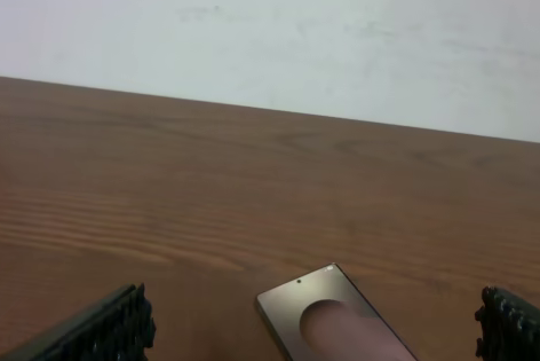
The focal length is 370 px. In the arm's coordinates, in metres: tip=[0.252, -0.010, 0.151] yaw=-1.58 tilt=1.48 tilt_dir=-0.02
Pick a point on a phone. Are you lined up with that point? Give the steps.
Phone: pixel (340, 345)
Where the gripper would land if lowered vertically: below the picture
Gap right in the picture ≈ 0.033 m
Gap up in the picture ≈ 0.096 m
Picture right, in the arm's axes = (cos(yaw), sin(yaw)) = (cos(-1.58), sin(-1.58)) = (-0.009, -1.000)
Picture up, in the arm's axes = (-sin(yaw), cos(yaw)) = (1.000, -0.009)
Move = gap right × picture right + gap up × picture up = 0.033 × (-0.009, -1.000) + 0.096 × (1.000, -0.009) = (0.096, -0.034) m
Target = tip + move = (0.252, -0.010) + (0.096, -0.034) = (0.348, -0.044) m
Distance to move = √(0.096² + (-0.034)²) = 0.102 m
Lined up (within 0.02 m)? 0.102 ≥ 0.02, so no
